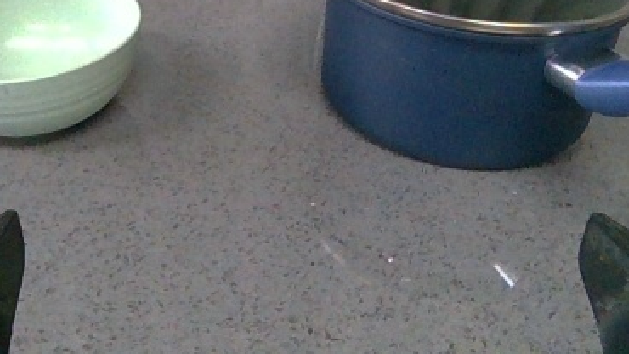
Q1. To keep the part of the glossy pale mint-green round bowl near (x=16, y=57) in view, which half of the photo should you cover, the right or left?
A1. right

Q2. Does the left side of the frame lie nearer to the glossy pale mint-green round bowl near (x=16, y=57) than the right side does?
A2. yes

